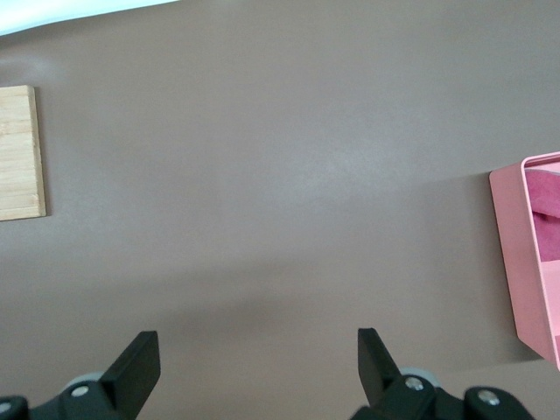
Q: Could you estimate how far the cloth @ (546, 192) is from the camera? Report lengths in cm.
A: Somewhere near 55.8 cm.
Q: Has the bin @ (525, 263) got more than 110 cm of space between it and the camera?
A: no
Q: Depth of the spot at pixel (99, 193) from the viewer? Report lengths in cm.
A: Roughly 61.4 cm from the viewpoint.
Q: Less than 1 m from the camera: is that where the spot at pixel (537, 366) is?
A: yes
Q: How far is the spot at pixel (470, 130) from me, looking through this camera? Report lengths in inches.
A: Looks like 23.1 in.
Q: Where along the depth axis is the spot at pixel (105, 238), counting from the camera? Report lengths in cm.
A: I'd estimate 61.4 cm.
